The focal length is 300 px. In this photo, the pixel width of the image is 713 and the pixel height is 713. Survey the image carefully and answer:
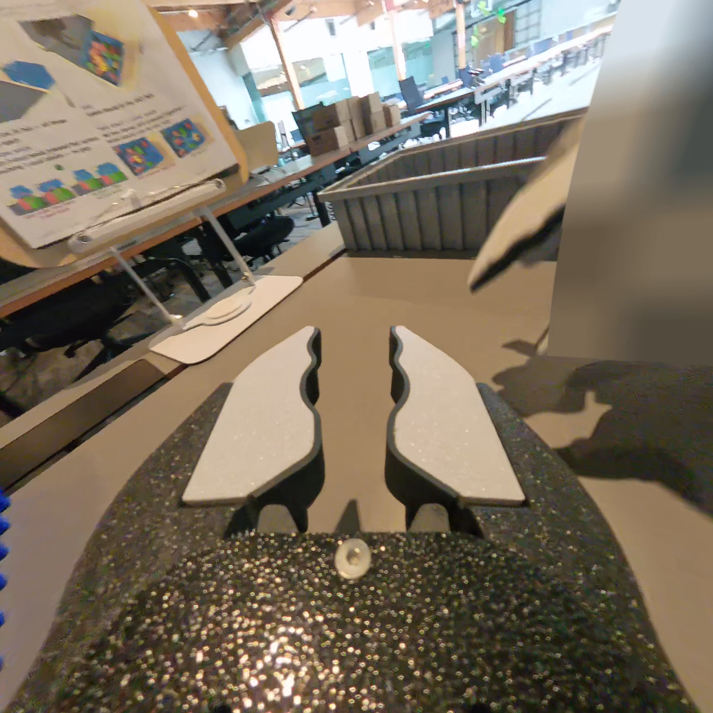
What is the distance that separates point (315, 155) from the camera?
242.4cm

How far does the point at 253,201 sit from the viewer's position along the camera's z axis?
1.76 metres

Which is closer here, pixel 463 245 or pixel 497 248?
pixel 497 248

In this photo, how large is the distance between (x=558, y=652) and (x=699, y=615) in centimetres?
15.2

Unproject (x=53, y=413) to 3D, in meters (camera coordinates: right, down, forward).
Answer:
(-0.390, 0.074, 0.385)

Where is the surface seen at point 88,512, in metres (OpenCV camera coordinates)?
(-0.220, 0.128, 0.246)

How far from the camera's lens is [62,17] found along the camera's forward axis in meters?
0.34

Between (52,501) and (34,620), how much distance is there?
107mm

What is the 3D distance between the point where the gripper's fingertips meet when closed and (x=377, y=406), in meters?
0.12

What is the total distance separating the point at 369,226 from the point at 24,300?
1405mm

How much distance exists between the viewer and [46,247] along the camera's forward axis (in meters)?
0.35

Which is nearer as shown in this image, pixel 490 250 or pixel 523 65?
pixel 490 250

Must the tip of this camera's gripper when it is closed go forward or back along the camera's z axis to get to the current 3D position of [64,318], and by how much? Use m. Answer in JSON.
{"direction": "forward", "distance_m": 1.359}

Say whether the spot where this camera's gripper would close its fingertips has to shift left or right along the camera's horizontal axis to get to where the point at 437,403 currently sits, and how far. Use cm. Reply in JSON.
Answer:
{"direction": "right", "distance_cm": 2.3}

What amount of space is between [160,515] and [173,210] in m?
0.49

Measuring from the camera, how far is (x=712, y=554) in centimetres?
13.2

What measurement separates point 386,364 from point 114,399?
1.133 feet

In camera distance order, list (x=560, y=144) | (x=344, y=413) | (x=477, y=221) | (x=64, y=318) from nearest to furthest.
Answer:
(x=560, y=144) < (x=344, y=413) < (x=477, y=221) < (x=64, y=318)

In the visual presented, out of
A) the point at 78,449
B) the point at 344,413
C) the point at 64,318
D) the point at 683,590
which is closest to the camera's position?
the point at 683,590

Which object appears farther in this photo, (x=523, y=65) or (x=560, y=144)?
(x=523, y=65)

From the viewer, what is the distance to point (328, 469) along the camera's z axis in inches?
8.55

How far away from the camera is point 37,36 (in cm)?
33.2

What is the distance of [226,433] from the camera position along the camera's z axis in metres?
0.08

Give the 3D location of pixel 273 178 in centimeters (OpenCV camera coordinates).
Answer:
(-51.4, -109.9, 184.3)

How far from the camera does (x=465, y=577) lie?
0.05 metres

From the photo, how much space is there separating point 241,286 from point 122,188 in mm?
209

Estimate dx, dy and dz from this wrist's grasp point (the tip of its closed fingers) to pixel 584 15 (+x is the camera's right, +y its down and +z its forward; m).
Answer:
(3.334, -4.979, 4.234)
